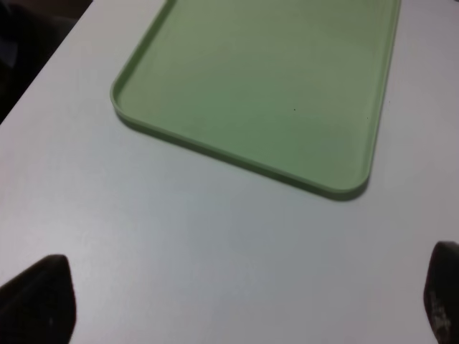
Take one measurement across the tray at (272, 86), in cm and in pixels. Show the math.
Physical size ≈ 26.4 cm
Edge pixels: (131, 57), (382, 102)
Apparent size = √((382 − 131)² + (102 − 57)²) = 255 px
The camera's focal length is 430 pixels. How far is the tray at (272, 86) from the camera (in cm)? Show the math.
Distance from the camera = focal length × physical size ÷ apparent size = 430 × 26.4 ÷ 255 = 44.5 cm
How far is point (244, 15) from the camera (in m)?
0.508
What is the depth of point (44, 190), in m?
0.373
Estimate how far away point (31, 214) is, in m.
0.361
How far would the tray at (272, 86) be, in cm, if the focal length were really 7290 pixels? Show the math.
Distance from the camera = focal length × physical size ÷ apparent size = 7290 × 26.4 ÷ 255 = 754.7 cm
